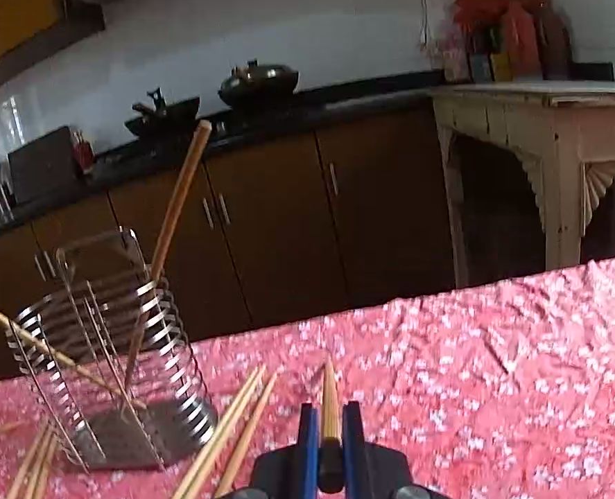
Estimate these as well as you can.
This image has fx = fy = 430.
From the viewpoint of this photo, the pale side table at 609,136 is twenty-two inches away.
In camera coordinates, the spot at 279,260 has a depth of fifty-nine inches.
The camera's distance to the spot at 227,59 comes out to sixty-nine inches.
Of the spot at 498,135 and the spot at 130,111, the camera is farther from the spot at 130,111.
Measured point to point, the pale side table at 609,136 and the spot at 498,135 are ten inches apart.
